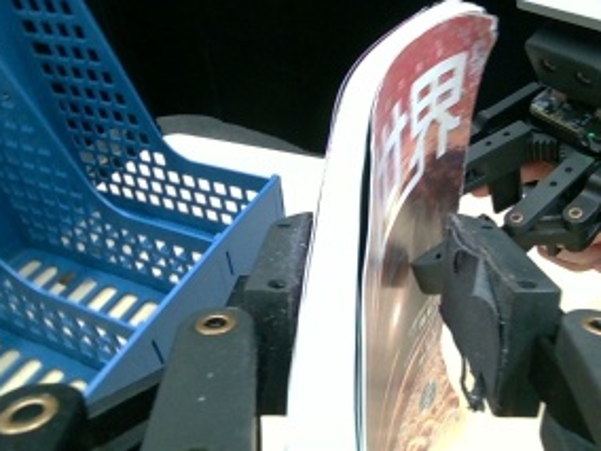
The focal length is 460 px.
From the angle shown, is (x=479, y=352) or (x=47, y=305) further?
(x=47, y=305)

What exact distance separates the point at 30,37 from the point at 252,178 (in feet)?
0.746

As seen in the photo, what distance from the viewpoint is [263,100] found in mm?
1632

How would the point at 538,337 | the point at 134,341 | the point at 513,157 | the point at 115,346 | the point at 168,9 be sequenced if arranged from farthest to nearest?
the point at 168,9 > the point at 115,346 > the point at 134,341 > the point at 513,157 > the point at 538,337

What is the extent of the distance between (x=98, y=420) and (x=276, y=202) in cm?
32.1

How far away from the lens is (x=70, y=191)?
0.381 m

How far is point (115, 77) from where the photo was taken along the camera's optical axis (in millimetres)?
396

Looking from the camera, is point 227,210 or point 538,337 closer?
point 538,337

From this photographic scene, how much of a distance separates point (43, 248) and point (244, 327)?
466 mm

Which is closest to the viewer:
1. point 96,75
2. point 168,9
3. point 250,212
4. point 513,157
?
point 513,157

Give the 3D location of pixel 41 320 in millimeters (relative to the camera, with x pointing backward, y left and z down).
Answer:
(-347, 186, 69)

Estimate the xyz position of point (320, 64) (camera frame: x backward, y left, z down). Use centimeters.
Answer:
(-142.5, -6.5, -49.8)

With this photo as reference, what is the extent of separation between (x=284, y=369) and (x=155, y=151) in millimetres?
386

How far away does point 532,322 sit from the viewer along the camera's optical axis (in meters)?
0.071

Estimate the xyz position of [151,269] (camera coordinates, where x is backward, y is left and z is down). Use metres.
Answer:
(-0.399, 0.125, 0.038)

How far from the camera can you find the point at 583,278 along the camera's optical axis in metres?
0.384

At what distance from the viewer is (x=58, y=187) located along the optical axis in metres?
0.389

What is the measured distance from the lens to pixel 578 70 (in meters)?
0.188

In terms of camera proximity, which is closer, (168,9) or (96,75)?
(96,75)

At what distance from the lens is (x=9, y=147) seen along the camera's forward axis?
0.380 m

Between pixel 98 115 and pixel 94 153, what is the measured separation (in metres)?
0.052

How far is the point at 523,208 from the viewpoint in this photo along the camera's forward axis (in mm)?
181

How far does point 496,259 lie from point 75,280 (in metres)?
0.433
